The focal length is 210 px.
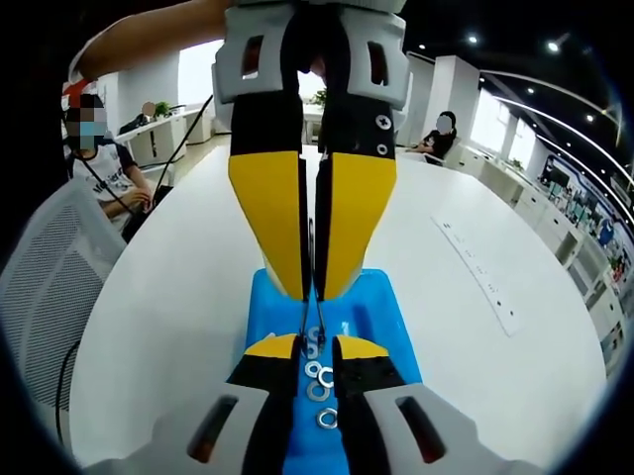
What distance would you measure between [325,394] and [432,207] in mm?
447

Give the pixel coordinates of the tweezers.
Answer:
(304, 320)

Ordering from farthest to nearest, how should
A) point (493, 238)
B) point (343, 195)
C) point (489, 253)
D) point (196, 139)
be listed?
point (196, 139) → point (493, 238) → point (489, 253) → point (343, 195)

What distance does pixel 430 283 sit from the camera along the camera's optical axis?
25.6cm

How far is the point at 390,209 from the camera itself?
40.1cm

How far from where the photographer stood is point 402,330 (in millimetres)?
145

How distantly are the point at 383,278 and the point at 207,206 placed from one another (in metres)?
0.324

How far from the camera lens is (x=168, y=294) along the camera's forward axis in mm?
196

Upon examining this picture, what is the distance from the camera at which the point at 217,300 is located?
20.5cm

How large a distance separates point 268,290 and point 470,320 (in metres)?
0.252

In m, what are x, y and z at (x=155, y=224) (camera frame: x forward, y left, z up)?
(0.289, 0.292, 0.032)

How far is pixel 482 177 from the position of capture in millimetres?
2130

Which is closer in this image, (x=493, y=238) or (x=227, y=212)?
(x=227, y=212)

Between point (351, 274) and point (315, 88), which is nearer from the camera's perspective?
point (351, 274)

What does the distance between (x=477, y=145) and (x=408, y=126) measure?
166.8 cm

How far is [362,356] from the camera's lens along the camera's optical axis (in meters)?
0.080

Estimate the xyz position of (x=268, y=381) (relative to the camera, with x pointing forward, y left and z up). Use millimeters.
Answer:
(63, 18, -52)

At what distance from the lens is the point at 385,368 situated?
0.070 meters
